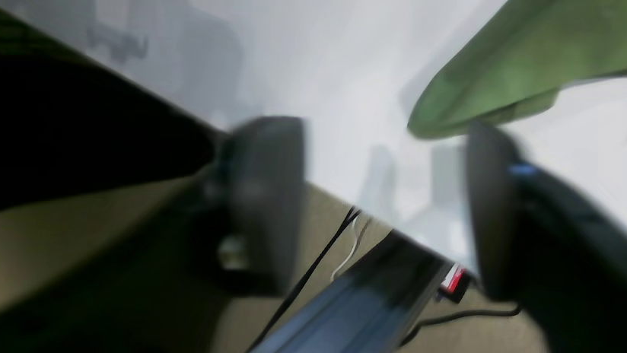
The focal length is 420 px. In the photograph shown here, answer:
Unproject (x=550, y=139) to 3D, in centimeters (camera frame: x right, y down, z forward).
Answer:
(10.5, -1.7, 17.1)

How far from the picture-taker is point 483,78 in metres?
0.17

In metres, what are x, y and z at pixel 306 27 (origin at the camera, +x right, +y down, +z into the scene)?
(-0.003, -0.075, 0.216)

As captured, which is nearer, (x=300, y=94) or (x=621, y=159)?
(x=621, y=159)

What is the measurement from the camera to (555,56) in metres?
0.15

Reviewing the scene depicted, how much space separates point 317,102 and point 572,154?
0.13m

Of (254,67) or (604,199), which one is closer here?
(604,199)

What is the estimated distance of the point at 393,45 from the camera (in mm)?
194

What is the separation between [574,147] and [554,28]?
0.05 metres

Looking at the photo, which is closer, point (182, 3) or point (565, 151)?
point (565, 151)

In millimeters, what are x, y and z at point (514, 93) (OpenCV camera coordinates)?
(84, -35, 164)

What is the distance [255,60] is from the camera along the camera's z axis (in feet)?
0.78

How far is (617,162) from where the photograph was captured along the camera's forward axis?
0.524 feet

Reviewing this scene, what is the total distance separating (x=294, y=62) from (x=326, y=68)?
1.9cm

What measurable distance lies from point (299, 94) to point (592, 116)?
0.14 meters

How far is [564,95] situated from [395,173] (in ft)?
0.28

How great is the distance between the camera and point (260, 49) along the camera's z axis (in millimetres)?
233

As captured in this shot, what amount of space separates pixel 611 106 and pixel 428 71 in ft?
0.26

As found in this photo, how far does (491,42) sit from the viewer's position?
0.553ft

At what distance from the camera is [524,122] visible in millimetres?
175

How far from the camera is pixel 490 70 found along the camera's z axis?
0.17m
